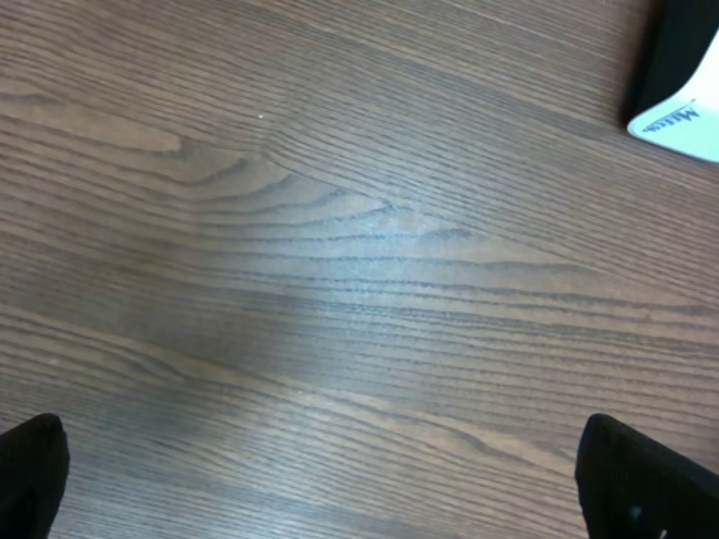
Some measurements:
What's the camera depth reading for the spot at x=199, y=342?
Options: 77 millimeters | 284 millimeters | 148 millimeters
284 millimeters

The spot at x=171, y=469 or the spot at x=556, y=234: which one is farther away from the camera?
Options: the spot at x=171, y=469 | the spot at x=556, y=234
the spot at x=556, y=234

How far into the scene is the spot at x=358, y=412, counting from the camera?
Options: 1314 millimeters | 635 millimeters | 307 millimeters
307 millimeters

